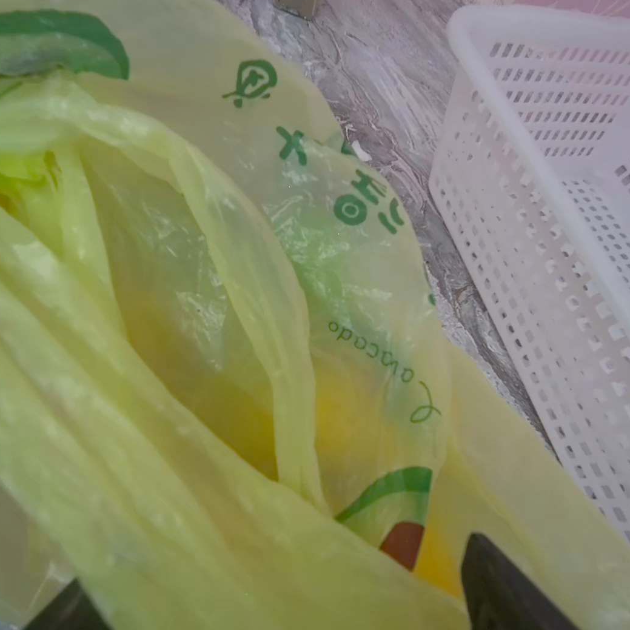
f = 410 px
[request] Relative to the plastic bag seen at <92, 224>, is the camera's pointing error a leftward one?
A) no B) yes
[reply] A
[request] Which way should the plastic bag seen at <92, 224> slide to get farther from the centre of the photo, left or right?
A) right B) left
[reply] B
